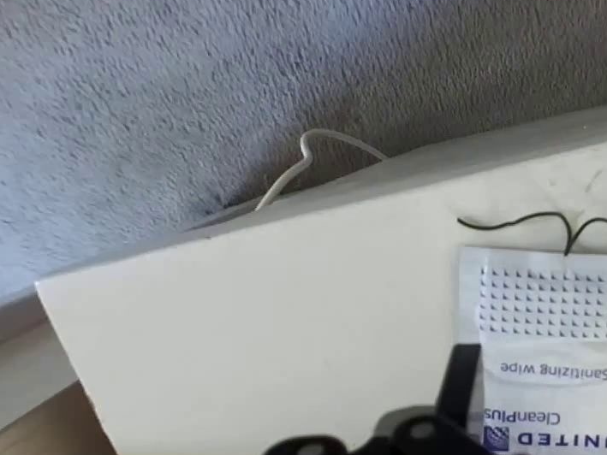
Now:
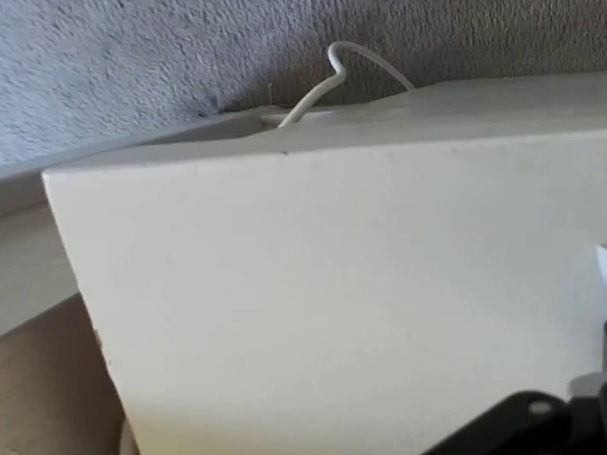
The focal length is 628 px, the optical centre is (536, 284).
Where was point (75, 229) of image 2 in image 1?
[63, 320]
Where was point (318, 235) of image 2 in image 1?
[243, 296]
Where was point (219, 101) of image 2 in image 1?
[222, 198]
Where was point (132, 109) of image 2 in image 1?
[147, 218]
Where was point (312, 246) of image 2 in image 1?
[241, 305]
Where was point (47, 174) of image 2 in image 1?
[38, 281]
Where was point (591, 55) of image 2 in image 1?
[551, 101]
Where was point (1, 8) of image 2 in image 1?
[25, 147]
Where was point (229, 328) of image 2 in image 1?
[189, 380]
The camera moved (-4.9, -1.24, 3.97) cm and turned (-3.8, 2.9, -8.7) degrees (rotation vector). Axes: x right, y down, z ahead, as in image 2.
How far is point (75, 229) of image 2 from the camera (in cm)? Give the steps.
In image 1: (63, 320)
Lens distortion: small
Without the rotation = (63, 320) rotated by (3.8, -2.9, 8.7) degrees = (13, 202)
Parallax in x = 13 − 75 = -62 px
Pixels from centre = 13 − 536 = -523 px
Depth = (focal length × move right − pixels from centre × move ahead) / parallax = (628 × (-4.9) − (-523) × 3.97) / (-62) = (-3077.2 − (-2076.31)) / (-62) = -1000.89 / (-62) = 16.1 cm
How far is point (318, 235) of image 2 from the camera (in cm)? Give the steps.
In image 1: (243, 296)
Lens distortion: small
Without the rotation = (243, 296) rotated by (3.8, -2.9, 8.7) degrees = (207, 206)
Parallax in x = 207 − 318 = -111 px
Pixels from centre = 207 − 536 = -329 px
Depth = (focal length × move right − pixels from centre × move ahead) / parallax = (628 × (-4.9) − (-329) × 3.97) / (-111) = (-3077.2 − (-1306.13)) / (-111) = -1771.07 / (-111) = 16.0 cm
